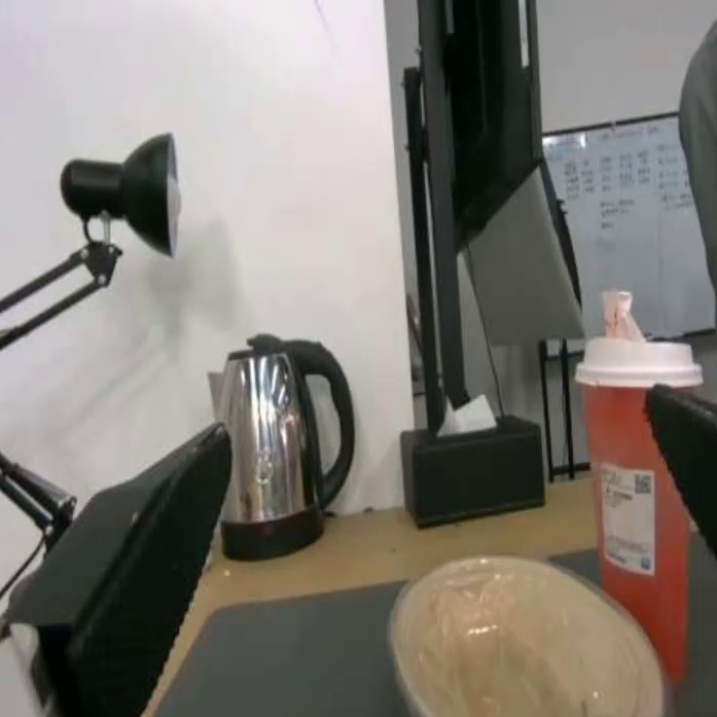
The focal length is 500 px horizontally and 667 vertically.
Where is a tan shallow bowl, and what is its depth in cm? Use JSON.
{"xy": [505, 644], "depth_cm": 36.9}
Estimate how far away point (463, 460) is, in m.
0.73
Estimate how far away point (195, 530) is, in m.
0.10
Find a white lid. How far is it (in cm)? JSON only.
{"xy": [615, 363], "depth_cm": 35.1}
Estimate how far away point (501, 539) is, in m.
0.66
